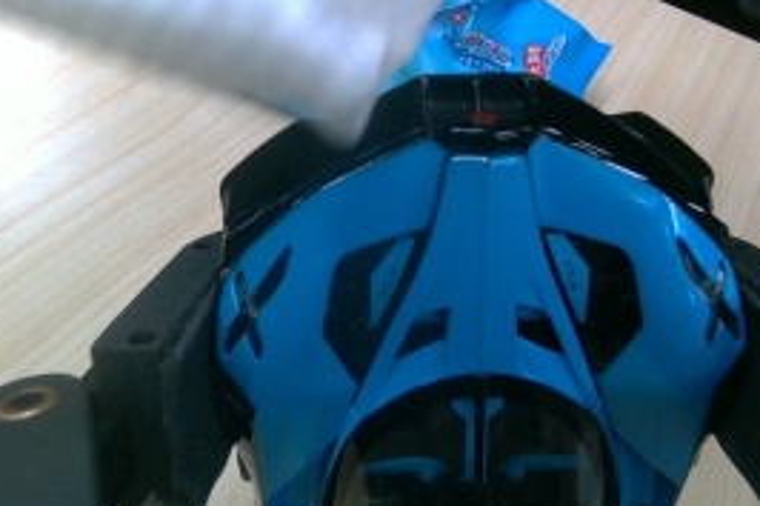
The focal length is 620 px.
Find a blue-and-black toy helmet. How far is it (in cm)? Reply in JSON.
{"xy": [481, 318], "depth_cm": 6.9}
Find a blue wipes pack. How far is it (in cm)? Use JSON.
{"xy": [498, 32], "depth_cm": 29.7}
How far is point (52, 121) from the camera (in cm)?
29.2
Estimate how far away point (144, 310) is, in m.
0.074
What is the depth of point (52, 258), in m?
0.245
